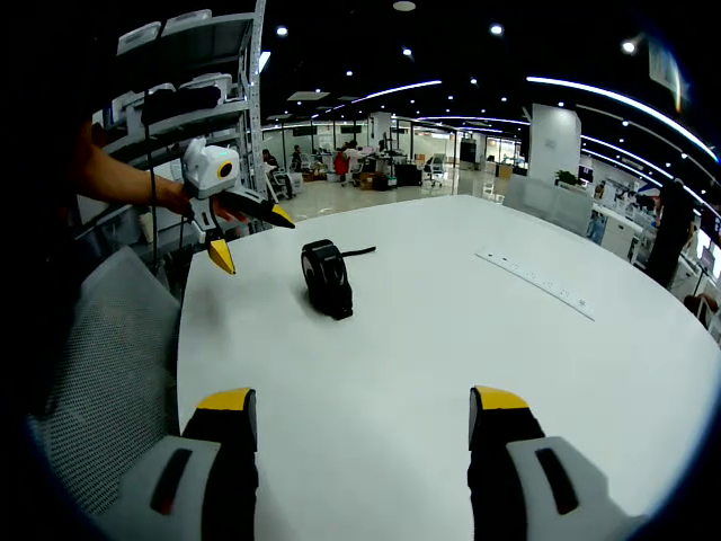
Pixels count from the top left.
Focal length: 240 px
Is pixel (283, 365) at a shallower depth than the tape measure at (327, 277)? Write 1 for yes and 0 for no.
1
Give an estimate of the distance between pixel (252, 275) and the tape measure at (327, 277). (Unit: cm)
20.5
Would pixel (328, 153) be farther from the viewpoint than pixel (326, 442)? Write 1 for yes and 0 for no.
1
